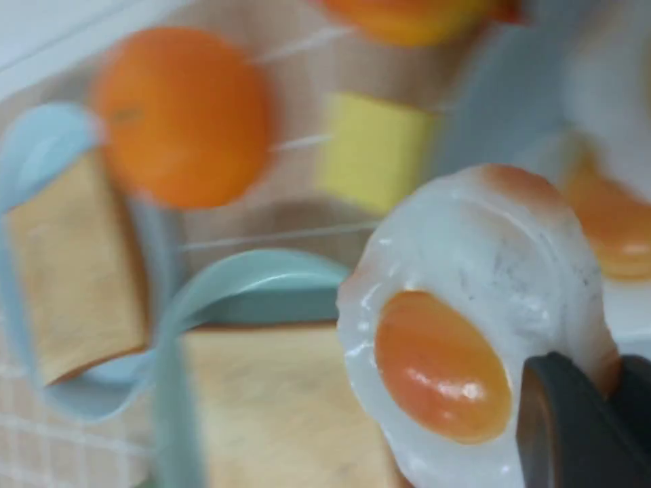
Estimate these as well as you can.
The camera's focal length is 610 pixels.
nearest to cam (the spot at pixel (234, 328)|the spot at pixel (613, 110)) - the spot at pixel (613, 110)
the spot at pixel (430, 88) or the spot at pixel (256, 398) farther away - the spot at pixel (256, 398)
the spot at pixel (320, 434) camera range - 251 millimetres
